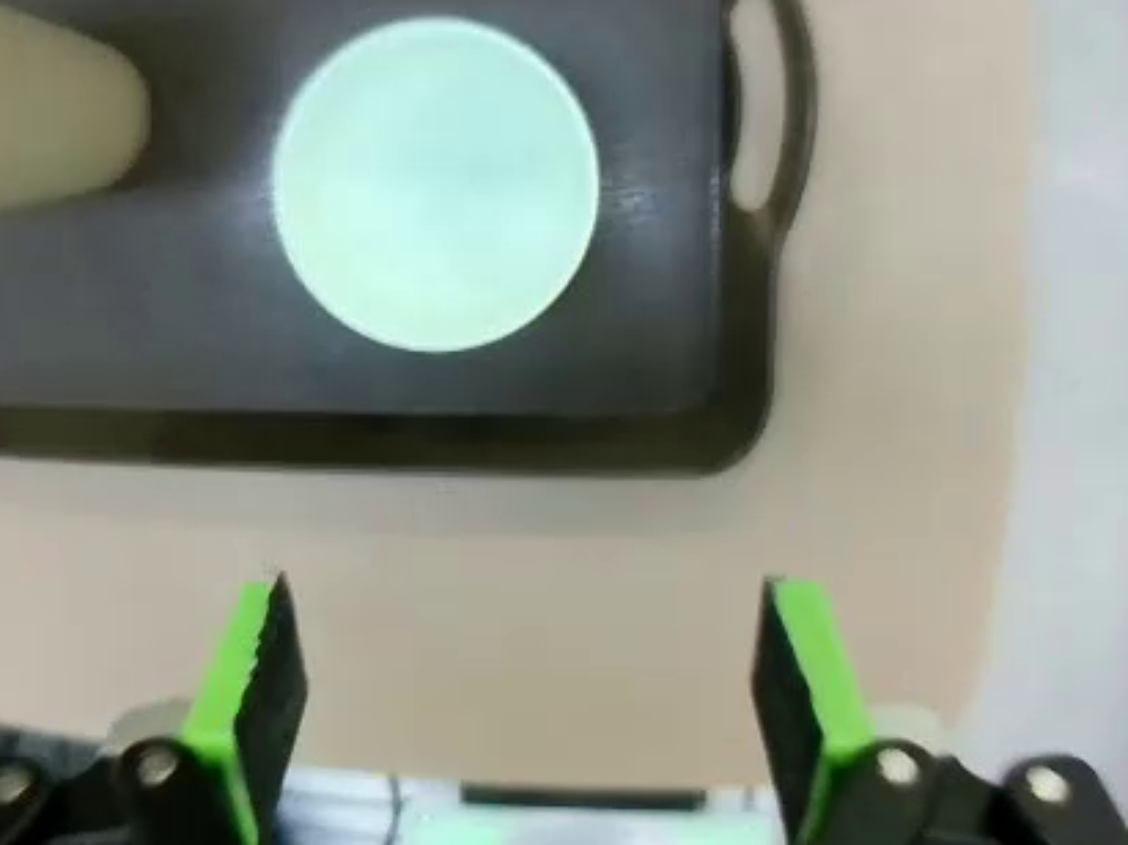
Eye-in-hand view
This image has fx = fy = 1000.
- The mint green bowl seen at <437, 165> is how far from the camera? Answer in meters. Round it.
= 0.35
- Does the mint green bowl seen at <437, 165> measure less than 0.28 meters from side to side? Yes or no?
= yes
